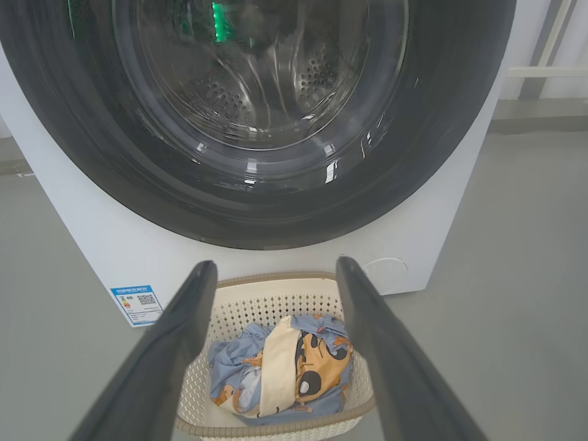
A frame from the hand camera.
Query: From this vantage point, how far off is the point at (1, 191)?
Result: About 95.9 cm.
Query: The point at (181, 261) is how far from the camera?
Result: About 45.9 cm.
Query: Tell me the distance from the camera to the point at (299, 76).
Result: About 37.0 cm.
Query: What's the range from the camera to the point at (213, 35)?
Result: About 32.4 cm.
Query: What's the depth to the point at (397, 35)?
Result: About 31.4 cm.
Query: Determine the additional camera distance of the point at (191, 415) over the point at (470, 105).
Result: About 5.9 cm.
